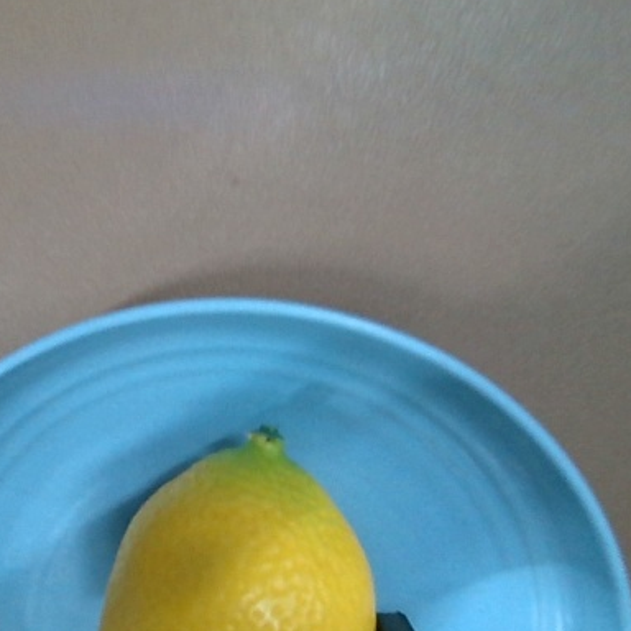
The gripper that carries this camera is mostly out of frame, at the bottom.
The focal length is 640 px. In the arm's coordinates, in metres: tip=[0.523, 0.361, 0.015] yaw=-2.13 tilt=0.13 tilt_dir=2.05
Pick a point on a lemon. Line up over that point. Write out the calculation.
Lemon: at (234, 620)
Going straight down, the gripper lands at: (187, 623)
Gap right in the image ≈ 0.015 m
Gap up in the image ≈ 0.026 m
Image right, in the arm's axes = (cos(yaw), sin(yaw)) = (cos(-2.13), sin(-2.13)) = (-0.531, -0.848)
Image up, in the arm's axes = (-sin(yaw), cos(yaw)) = (0.848, -0.531)
Move = gap right * image right + gap up * image up = 0.015 * (-0.531, -0.848) + 0.026 * (0.848, -0.531) = (0.014, -0.027) m
Target = tip + move = (0.523, 0.361) + (0.014, -0.027) = (0.537, 0.334) m
Length of the move = sqrt(0.014^2 + (-0.027)^2) = 0.030 m
Already lined up (within 0.02 m)? 0.030 >= 0.02, so no
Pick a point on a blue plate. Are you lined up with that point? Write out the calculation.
Blue plate: at (490, 488)
Going straight down, the gripper lands at: (187, 623)
Gap right in the image ≈ 0.076 m
Gap up in the image ≈ 0.036 m
Image right, in the arm's axes = (cos(yaw), sin(yaw)) = (cos(-2.13), sin(-2.13)) = (-0.531, -0.848)
Image up, in the arm's axes = (-sin(yaw), cos(yaw)) = (0.848, -0.531)
Move = gap right * image right + gap up * image up = 0.076 * (-0.531, -0.848) + 0.036 * (0.848, -0.531) = (-0.010, -0.084) m
Target = tip + move = (0.523, 0.361) + (-0.010, -0.084) = (0.513, 0.277) m
Length of the move = sqrt((-0.010)^2 + (-0.084)^2) = 0.085 m
Lined up (within 0.02 m)? 0.085 >= 0.02, so no
